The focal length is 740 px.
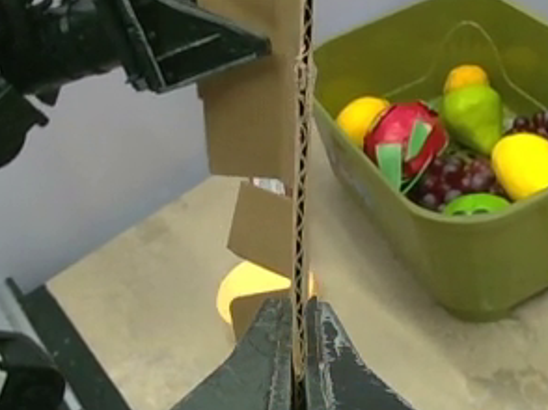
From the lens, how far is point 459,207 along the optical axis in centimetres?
67.7

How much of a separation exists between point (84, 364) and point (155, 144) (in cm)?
31.0

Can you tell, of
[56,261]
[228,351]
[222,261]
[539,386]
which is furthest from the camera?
[56,261]

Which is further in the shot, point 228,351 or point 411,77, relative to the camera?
point 411,77

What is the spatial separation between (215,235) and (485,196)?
0.380 m

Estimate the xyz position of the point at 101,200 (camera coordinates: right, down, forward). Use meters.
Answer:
(-0.228, -0.006, 0.987)

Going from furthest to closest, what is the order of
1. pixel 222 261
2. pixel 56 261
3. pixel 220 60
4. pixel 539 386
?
pixel 56 261
pixel 222 261
pixel 539 386
pixel 220 60

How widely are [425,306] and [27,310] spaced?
49.7 centimetres

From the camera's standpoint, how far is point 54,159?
3.037ft

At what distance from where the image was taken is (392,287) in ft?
2.611

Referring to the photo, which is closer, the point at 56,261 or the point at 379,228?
the point at 379,228

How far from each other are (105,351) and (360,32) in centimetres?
48.3

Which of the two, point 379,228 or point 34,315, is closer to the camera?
point 379,228

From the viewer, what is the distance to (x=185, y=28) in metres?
0.497

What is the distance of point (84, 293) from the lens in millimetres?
925

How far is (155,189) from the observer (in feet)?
3.358

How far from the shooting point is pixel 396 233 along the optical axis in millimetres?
756

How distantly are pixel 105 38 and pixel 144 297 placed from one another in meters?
0.438

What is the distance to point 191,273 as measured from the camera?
0.899 meters

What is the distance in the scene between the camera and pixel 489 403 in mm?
664

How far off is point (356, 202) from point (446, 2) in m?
0.275

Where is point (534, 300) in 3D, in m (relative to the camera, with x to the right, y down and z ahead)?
(0.265, 0.098, 0.734)

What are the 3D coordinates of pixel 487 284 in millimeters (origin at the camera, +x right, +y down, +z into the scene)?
(200, 74, 677)
